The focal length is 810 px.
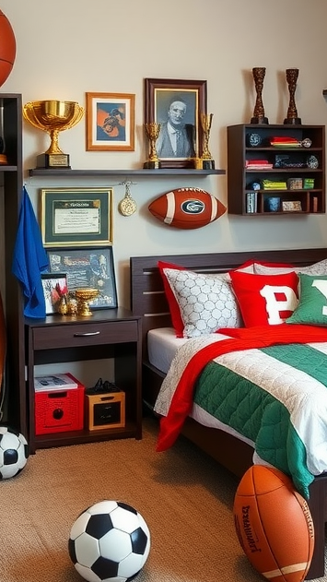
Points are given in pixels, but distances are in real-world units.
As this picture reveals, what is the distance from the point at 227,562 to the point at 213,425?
2.24 ft

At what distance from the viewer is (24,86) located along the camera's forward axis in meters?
4.28

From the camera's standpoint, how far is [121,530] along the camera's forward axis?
2.67 metres

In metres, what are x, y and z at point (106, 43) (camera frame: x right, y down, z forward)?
(-0.32, -1.36, 4.40)

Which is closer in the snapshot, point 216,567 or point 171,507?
point 216,567

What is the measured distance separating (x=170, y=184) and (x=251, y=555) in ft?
7.96

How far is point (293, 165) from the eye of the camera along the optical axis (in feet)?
15.4

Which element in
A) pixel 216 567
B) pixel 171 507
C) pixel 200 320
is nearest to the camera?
pixel 216 567

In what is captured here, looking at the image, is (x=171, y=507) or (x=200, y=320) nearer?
(x=171, y=507)

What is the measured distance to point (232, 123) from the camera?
15.5ft

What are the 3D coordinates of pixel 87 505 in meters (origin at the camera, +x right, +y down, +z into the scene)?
(-0.31, 0.88, 3.41)

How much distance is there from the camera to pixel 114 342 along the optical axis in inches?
163

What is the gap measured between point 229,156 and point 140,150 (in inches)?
21.7

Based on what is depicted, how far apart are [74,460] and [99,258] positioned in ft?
3.72

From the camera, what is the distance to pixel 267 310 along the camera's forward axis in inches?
165

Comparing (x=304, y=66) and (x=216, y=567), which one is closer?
(x=216, y=567)

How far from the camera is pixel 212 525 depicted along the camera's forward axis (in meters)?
3.22

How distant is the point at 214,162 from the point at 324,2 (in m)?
1.24

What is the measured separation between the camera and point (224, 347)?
12.0 ft

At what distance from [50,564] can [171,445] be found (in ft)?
3.45

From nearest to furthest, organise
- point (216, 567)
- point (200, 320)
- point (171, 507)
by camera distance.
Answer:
point (216, 567)
point (171, 507)
point (200, 320)

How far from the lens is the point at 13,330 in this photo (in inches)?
167

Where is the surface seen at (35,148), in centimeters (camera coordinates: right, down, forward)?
(-69, -77, 433)
